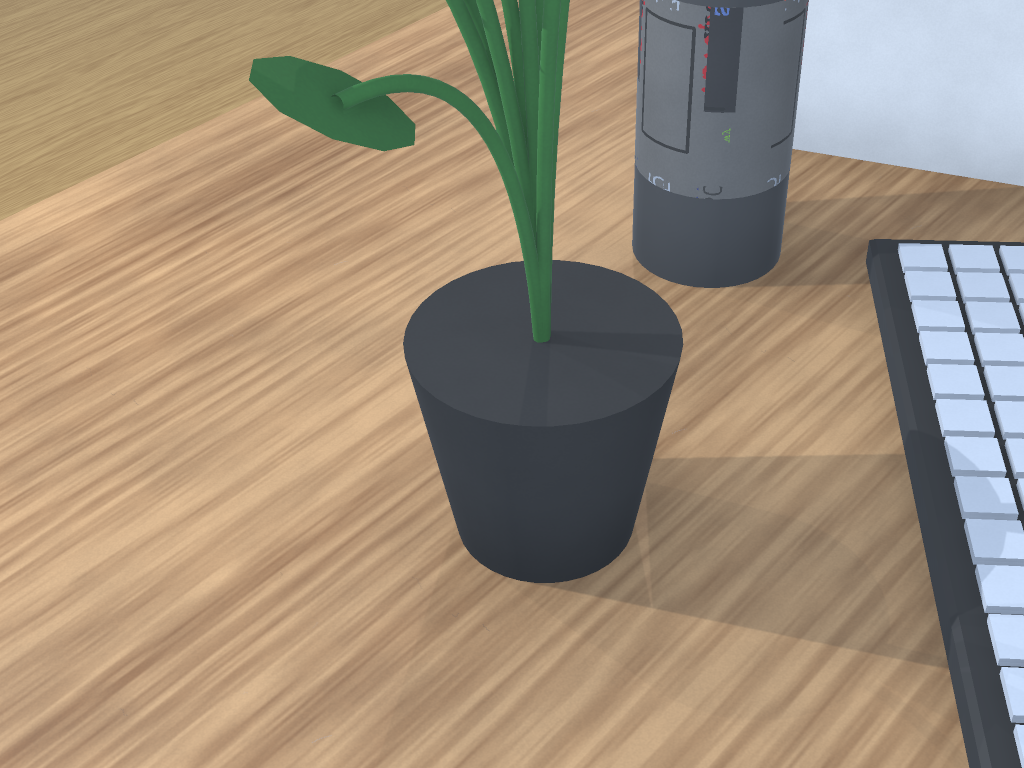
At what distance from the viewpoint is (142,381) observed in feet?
1.67

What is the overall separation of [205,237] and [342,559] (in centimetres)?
20.4

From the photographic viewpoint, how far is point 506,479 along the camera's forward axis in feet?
1.28

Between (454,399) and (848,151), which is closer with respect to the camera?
(454,399)

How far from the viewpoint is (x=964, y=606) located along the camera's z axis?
15.55 inches

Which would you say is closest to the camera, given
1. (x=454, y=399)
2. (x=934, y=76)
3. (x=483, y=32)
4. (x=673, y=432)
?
(x=483, y=32)

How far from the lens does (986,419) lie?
1.489 ft

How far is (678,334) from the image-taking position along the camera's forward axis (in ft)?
1.32

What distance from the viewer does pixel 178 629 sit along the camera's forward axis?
1.360 ft

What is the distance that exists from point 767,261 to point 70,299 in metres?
0.28

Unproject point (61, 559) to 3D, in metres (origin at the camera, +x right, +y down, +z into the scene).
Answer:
(-0.141, 0.055, 0.439)

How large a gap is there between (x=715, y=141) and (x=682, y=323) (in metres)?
0.07

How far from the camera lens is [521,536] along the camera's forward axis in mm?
409

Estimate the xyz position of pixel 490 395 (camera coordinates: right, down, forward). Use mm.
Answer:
(-6, 3, 382)

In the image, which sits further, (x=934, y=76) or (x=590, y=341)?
(x=934, y=76)

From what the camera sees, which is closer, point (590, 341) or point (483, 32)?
point (483, 32)

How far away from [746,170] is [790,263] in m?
0.06

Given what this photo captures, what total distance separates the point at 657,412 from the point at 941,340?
0.481 feet

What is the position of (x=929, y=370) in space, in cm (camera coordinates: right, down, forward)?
(14.2, -0.5, 47.5)

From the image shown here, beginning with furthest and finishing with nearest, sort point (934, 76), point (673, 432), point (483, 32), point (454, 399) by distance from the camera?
point (934, 76) → point (673, 432) → point (454, 399) → point (483, 32)

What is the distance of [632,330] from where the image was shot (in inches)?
15.90

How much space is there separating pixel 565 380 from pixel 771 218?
0.18 meters

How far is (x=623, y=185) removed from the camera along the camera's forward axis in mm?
610
